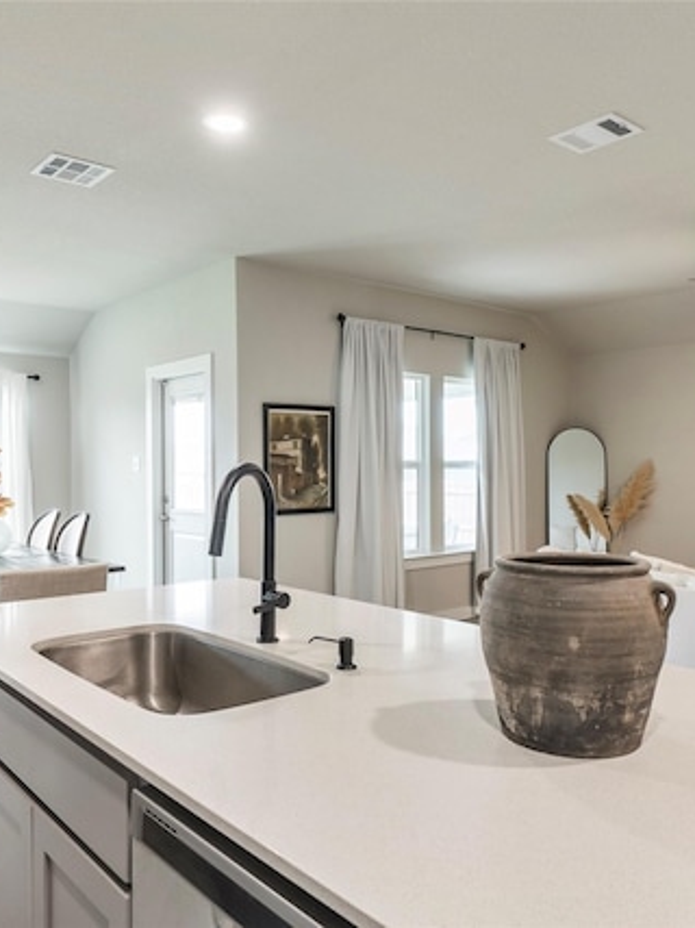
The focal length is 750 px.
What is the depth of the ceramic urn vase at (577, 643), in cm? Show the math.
Edges: (577, 553), (577, 758)
True span ≈ 29.2 cm
Span in the image = 758 - 553 = 205 px
Distance = focal length × true span / span in the image = 750 × 29.2 / 205 = 106.8 cm
